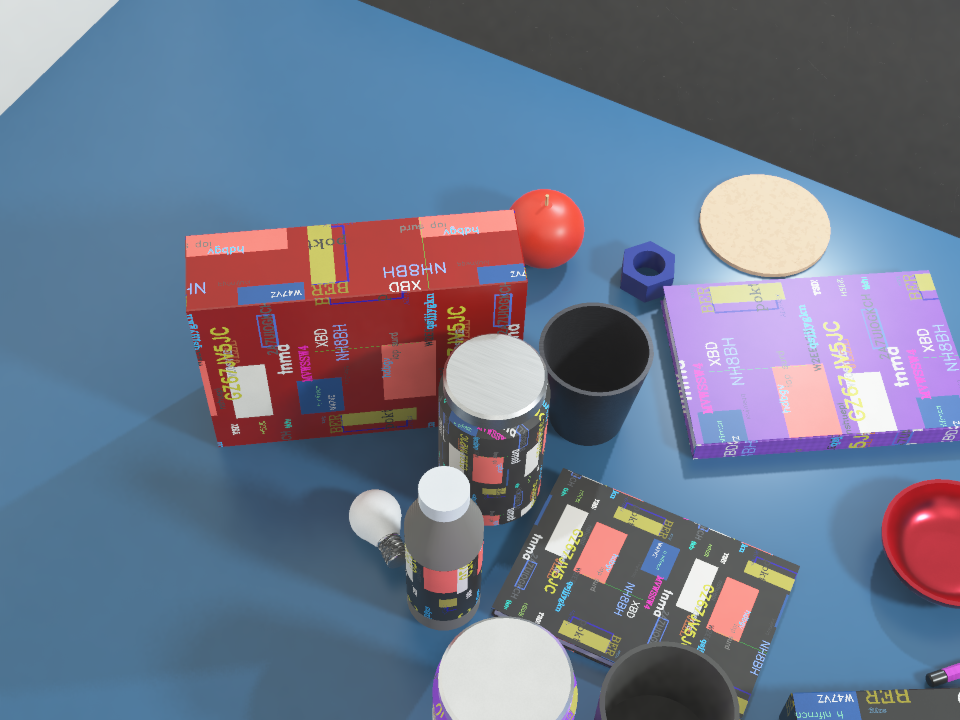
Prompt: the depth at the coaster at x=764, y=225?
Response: Roughly 113.3 cm.

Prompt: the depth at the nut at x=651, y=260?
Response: Roughly 110.3 cm.

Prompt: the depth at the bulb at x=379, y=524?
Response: Roughly 94.5 cm.

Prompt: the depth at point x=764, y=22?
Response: Roughly 134.6 cm.

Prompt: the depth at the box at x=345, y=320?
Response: Roughly 90.7 cm.

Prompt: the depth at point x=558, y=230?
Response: Roughly 106.7 cm.

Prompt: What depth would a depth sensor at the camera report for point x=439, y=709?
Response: It's about 79.3 cm away.

